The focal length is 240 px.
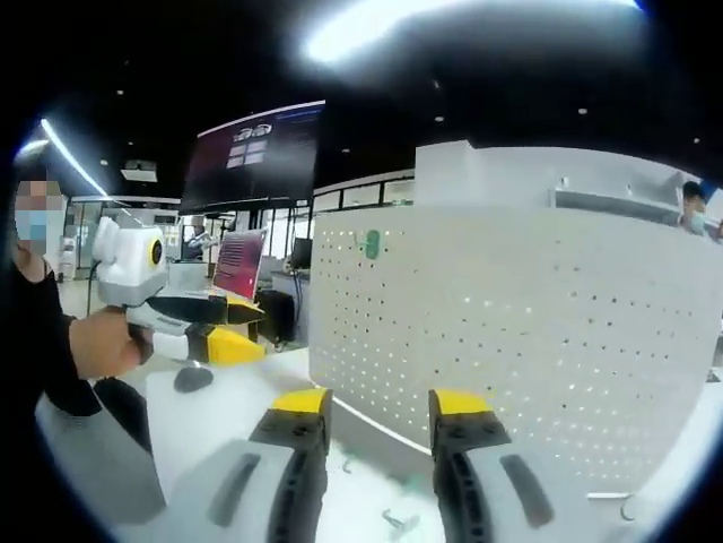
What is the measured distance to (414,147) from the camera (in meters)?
2.931

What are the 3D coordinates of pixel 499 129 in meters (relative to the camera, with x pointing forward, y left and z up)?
(2.043, -1.406, 1.664)

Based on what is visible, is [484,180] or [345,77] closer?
[345,77]

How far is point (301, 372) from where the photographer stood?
54.0 cm

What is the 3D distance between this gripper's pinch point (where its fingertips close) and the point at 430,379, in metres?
0.205

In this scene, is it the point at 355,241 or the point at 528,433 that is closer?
the point at 528,433

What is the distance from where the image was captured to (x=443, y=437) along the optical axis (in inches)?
2.41

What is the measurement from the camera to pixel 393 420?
0.344 m

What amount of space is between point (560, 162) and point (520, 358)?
9.220 feet

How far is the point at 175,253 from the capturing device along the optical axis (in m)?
3.950

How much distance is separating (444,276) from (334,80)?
2.734m

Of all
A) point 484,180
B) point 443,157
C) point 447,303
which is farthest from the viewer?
point 443,157

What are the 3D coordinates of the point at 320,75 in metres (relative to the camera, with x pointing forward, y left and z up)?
(1.819, 0.587, 2.157)

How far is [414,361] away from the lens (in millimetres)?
320

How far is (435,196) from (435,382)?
2765mm

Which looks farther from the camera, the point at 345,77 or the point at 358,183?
the point at 358,183

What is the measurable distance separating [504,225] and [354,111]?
2.981m

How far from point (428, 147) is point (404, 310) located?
3084mm

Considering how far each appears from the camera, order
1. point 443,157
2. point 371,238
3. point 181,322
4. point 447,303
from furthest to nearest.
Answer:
point 443,157 > point 371,238 > point 447,303 > point 181,322

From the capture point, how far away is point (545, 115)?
1.534 metres

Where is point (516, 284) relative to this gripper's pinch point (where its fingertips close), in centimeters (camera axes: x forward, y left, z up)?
(10.3, -14.5, 4.7)

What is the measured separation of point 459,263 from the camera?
277 mm

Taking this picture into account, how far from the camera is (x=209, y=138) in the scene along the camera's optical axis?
644 mm

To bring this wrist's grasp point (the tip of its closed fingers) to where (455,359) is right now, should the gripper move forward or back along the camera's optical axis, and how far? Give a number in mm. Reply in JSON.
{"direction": "forward", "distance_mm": 151}

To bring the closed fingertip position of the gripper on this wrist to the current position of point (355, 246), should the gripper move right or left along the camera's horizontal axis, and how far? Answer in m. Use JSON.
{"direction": "left", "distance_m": 0.044}

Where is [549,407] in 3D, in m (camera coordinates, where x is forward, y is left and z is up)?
(0.193, -0.205, -0.154)

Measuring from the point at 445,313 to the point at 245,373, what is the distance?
0.484 metres
